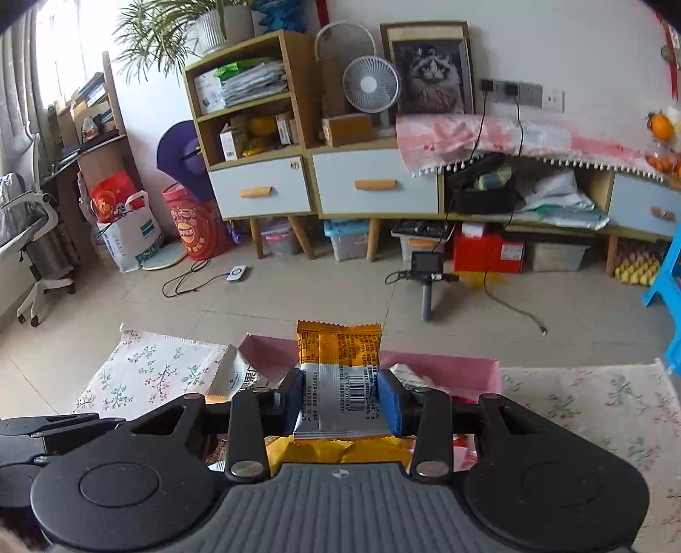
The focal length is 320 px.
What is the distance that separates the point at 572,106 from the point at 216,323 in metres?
1.45

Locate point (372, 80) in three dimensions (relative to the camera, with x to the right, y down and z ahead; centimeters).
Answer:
(9.1, -66.1, 77.8)

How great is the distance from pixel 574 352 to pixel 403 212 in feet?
2.08

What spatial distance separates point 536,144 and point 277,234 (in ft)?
3.03

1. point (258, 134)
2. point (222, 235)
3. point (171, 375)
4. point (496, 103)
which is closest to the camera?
point (171, 375)

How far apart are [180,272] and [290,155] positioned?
2.488 feet

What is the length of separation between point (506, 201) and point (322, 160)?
549 mm

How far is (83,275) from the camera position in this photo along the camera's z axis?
155.6 centimetres

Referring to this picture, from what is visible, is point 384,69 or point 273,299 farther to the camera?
point 273,299

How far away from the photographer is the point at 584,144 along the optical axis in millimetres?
628

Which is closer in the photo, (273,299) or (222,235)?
(273,299)

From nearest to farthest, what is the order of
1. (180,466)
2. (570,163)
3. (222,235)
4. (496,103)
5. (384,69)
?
1. (180,466)
2. (570,163)
3. (384,69)
4. (496,103)
5. (222,235)

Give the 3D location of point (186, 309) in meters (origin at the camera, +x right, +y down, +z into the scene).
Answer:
(-0.567, 0.032, 1.052)

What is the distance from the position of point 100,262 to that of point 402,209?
1894 millimetres

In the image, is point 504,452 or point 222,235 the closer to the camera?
point 504,452

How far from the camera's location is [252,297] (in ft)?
3.41

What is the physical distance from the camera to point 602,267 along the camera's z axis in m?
0.87

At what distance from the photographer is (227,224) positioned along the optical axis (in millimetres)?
1246

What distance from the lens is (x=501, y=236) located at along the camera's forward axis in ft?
2.84

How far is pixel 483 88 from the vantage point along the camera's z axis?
0.80 metres

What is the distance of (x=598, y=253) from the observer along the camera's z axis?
90.0cm

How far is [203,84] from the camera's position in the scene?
804 mm

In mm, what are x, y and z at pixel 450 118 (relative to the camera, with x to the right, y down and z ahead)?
(324, -546, 791)
